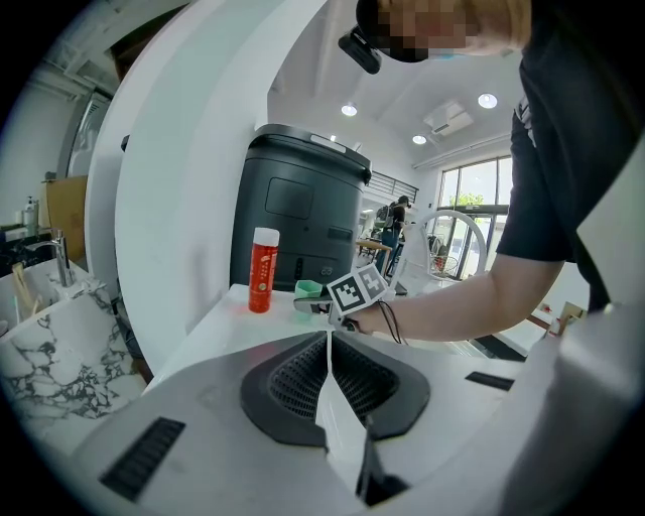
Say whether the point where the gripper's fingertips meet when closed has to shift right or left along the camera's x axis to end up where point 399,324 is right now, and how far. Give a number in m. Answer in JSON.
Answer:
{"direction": "right", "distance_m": 0.127}

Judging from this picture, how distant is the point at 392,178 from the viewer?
5.60m

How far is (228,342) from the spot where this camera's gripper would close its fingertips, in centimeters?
24.5

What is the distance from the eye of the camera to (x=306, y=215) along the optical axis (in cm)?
53.4

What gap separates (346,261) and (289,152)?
47.5 centimetres

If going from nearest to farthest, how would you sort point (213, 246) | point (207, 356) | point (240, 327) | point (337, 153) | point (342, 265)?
point (207, 356), point (240, 327), point (213, 246), point (337, 153), point (342, 265)

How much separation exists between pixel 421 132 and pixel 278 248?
687.2 cm

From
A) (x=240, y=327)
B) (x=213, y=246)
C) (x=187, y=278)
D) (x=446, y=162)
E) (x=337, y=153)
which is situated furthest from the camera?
(x=446, y=162)

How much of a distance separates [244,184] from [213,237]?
243 mm

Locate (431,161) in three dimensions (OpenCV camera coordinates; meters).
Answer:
(4.240, -3.796, 4.726)

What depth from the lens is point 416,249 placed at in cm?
97.4

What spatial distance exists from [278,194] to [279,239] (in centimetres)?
15.7

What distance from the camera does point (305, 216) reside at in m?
0.53

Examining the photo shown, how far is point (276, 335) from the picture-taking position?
29.4 centimetres

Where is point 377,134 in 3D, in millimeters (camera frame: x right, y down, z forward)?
(2013, -4713, 4743)

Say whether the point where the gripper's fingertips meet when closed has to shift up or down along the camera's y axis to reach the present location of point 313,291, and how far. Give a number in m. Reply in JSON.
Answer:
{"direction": "down", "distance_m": 0.027}

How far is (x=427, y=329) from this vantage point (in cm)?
21.8

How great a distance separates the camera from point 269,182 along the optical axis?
18.43 inches

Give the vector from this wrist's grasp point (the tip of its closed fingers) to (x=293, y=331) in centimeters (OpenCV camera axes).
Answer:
(-7.8, 11.3, 21.0)

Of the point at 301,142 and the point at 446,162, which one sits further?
the point at 446,162

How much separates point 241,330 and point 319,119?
6.62 metres

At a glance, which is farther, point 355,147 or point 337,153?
point 355,147

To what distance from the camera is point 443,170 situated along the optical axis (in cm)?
475.2

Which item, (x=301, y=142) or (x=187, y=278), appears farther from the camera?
(x=301, y=142)

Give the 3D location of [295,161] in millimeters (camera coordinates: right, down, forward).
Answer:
(-101, -331, 473)

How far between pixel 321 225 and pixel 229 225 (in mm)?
317

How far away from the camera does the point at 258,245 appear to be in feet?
1.05
